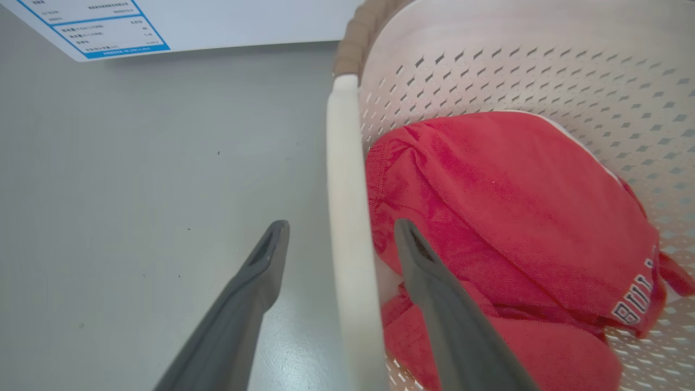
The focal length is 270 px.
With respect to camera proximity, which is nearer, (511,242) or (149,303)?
(511,242)

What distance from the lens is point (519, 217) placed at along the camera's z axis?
0.151m

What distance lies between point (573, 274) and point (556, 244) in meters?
0.022

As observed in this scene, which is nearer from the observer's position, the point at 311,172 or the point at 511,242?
the point at 511,242

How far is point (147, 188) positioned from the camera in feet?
0.694

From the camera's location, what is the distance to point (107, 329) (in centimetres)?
19.1

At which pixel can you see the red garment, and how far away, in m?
(488, 206), 0.150 m

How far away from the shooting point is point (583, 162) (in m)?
0.173

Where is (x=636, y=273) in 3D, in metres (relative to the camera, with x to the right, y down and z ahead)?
(0.175, 0.052, 0.149)

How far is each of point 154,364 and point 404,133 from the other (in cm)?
24.4

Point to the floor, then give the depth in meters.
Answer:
(136, 218), 0.207 meters

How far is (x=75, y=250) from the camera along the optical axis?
0.200 meters

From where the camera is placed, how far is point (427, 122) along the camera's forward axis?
0.577ft

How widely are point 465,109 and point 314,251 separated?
153mm

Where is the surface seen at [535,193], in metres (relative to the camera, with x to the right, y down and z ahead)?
(0.112, 0.004, 0.154)

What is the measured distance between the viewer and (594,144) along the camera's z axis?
0.733 feet

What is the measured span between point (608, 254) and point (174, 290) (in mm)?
291

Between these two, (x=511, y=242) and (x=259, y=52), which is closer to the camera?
(x=511, y=242)

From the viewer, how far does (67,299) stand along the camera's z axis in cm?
19.3
